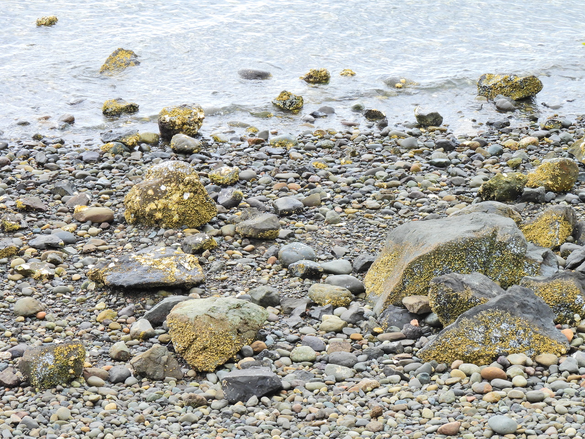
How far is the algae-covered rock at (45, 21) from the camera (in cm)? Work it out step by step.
Edge pixels: (35, 22), (58, 19)
True span: about 18.6 cm
Span in pixels = sqrt((58 - 35)^2 + (22 - 19)^2) = 23 px
Focal length: about 2870 px
Depth = focal length * true span / span in pixels = 2870 * 18.6 / 23 = 2321.0 cm
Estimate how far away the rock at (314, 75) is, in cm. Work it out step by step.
Edge pixels: (299, 78), (330, 77)
True span: about 24.0 cm
Span in pixels = sqrt((330 - 299)^2 + (78 - 77)^2) = 31 px
Depth = focal length * true span / span in pixels = 2870 * 24.0 / 31 = 2221.9 cm
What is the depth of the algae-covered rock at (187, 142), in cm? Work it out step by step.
Edge pixels: (170, 141), (201, 146)
True span: about 21.8 cm
Span in pixels = sqrt((201 - 170)^2 + (146 - 141)^2) = 31 px
Depth = focal length * true span / span in pixels = 2870 * 21.8 / 31 = 2018.3 cm
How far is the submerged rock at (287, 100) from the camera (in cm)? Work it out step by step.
Edge pixels: (276, 97), (302, 106)
True span: about 20.6 cm
Span in pixels = sqrt((302 - 276)^2 + (106 - 97)^2) = 28 px
Depth = focal length * true span / span in pixels = 2870 * 20.6 / 28 = 2111.5 cm
